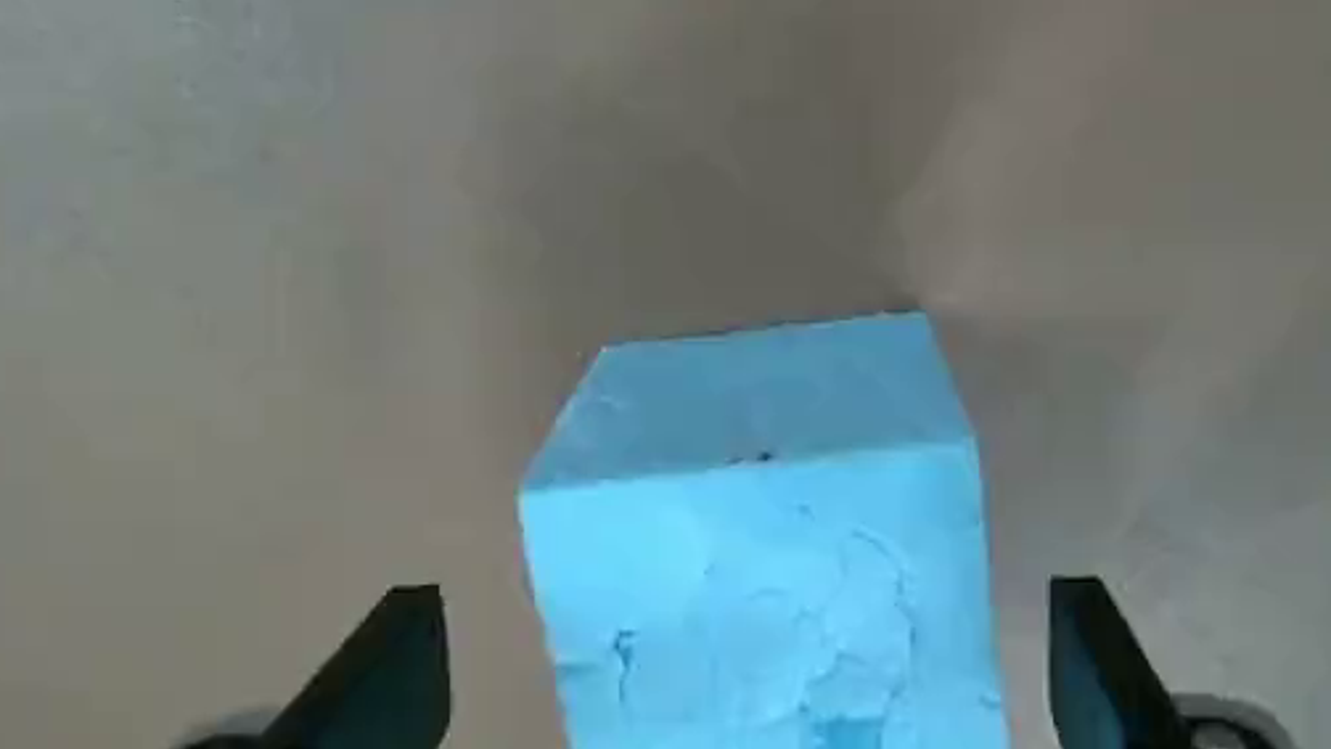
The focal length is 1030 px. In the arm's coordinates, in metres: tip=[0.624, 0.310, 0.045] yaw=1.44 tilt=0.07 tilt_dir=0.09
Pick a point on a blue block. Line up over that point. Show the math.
Blue block: at (773, 647)
Going straight down, the gripper lands at: (757, 588)
Gap right in the image ≈ 0.004 m
Gap up in the image ≈ 0.003 m
Image right, in the arm's axes = (cos(yaw), sin(yaw)) = (cos(1.44), sin(1.44)) = (0.130, 0.991)
Image up, in the arm's axes = (-sin(yaw), cos(yaw)) = (-0.991, 0.130)
Move = gap right × image right + gap up × image up = 0.004 × (0.130, 0.991) + 0.003 × (-0.991, 0.130) = (-0.002, 0.004) m
Target = tip + move = (0.624, 0.310) + (-0.002, 0.004) = (0.622, 0.314) m
Length of the move = √((-0.002)² + 0.004²) = 0.004 m
Lined up already (within 0.02 m)? 0.004 < 0.02, so yes
